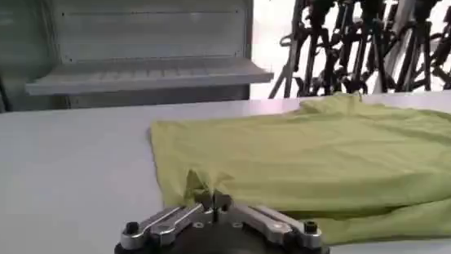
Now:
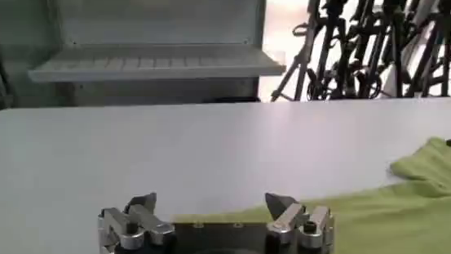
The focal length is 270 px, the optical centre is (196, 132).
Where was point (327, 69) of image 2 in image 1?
[314, 76]
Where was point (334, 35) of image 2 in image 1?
[319, 43]
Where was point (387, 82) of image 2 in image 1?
[373, 88]
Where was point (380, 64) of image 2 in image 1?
[364, 70]
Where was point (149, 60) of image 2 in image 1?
[143, 72]
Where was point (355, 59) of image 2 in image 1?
[340, 66]
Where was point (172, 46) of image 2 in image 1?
[165, 59]
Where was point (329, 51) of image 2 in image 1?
[315, 57]
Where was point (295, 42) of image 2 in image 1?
[282, 53]
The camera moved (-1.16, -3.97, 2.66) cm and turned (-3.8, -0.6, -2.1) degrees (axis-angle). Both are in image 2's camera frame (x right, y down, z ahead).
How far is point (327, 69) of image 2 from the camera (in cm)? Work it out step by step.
Same point in image 1: (314, 76)
Lens distortion: small
Without the rotation = (314, 76) rotated by (3.8, 0.6, 2.1) degrees = (322, 61)
Parallax in y = 61 - 69 = -8 px, too small to triangulate
Estimated depth ≈ 115.2 cm
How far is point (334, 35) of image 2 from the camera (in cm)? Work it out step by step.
Same point in image 1: (319, 43)
Lens distortion: small
Without the rotation = (319, 43) rotated by (3.8, 0.6, 2.1) degrees = (329, 27)
Parallax in y = 27 - 35 = -8 px, too small to triangulate
Estimated depth ≈ 107.3 cm
